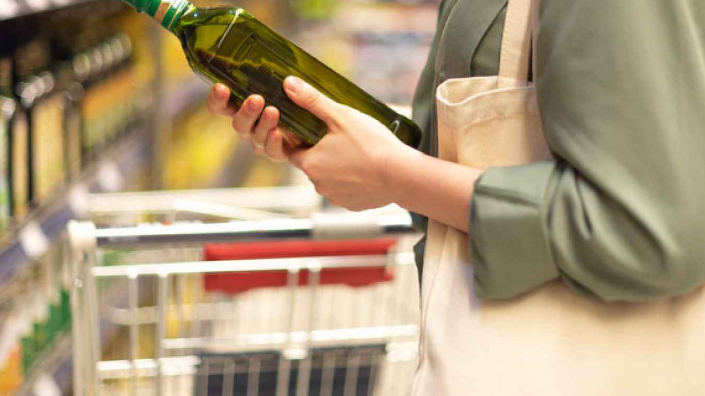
Query: Let me know whether the shopping cart handle at (259, 228) is farther from the camera than 1 meter. Write 1 for yes and 0 for no.
Result: 1
Query: Based on this photo, what's the distance between the spot at (302, 122) and the shopping cart handle at (259, 228)? (in metres)
Result: around 0.39 meters
Query: Using depth, how far is the spot at (451, 151) from the spot at (637, 95)? (in metres)
Result: around 0.25 meters
